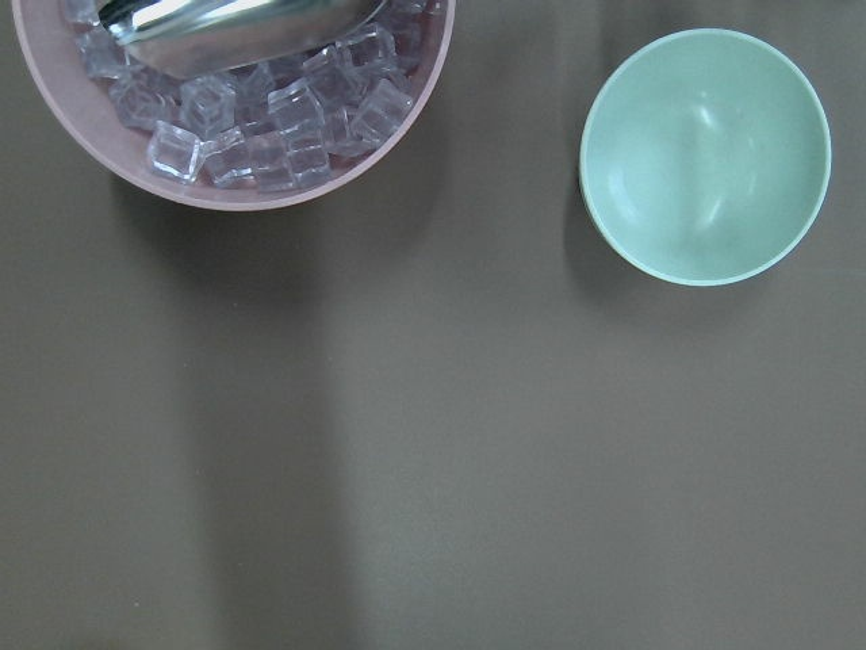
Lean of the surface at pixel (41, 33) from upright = 15°
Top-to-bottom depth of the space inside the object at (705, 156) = 49 mm
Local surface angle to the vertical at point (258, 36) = 32°
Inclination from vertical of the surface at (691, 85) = 29°
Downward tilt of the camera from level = 86°
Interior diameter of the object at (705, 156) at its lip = 127 mm
